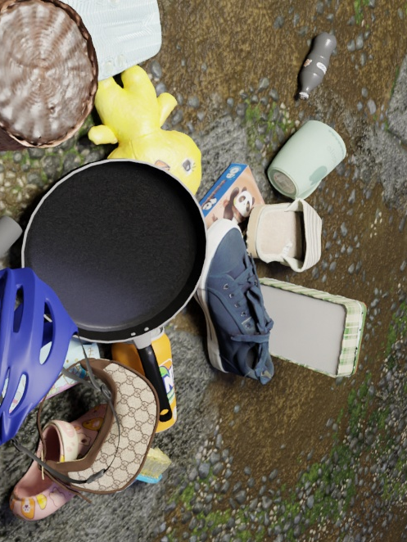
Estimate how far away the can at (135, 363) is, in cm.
102.0
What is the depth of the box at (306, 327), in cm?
114.7
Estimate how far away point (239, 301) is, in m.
1.01
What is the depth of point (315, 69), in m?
1.16
